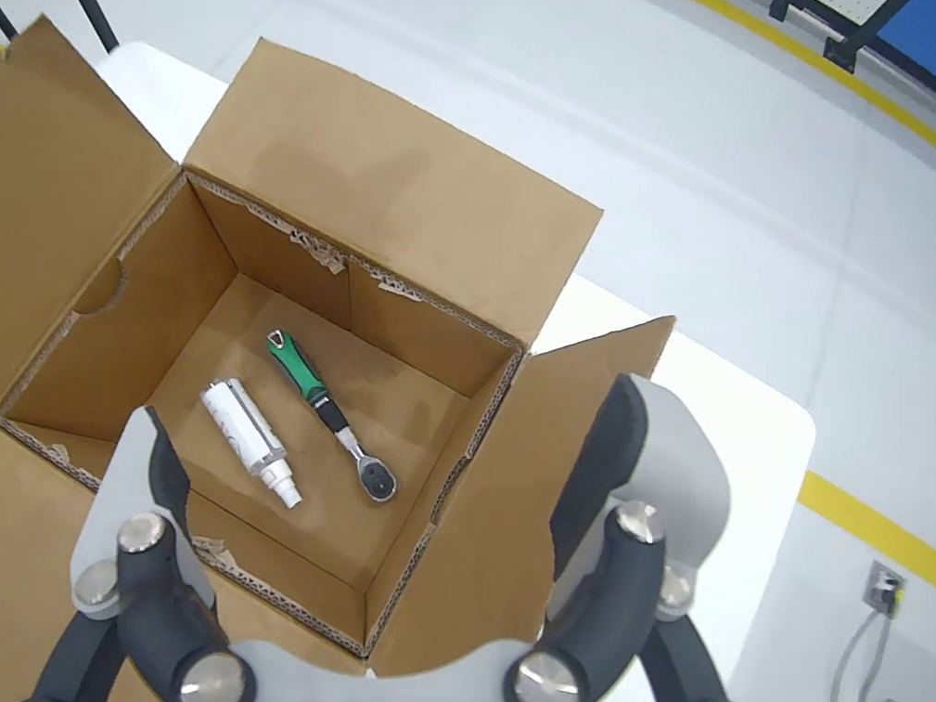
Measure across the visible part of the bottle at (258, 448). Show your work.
Actual size ≈ 13.8 cm
Edges: (214, 382), (296, 505)
Size in the image = √((296 − 214)² + (505 − 382)²) = 148 px
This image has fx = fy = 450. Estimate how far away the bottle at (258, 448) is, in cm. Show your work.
Distance from the camera = focal length × actual size / size in the image = 450 × 13.8 / 148 = 42.0 cm
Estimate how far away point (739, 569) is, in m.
0.449
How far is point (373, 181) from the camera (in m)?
0.333
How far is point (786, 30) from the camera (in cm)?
161.0
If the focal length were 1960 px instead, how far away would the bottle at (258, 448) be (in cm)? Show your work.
Distance from the camera = focal length × actual size / size in the image = 1960 × 13.8 / 148 = 182.8 cm
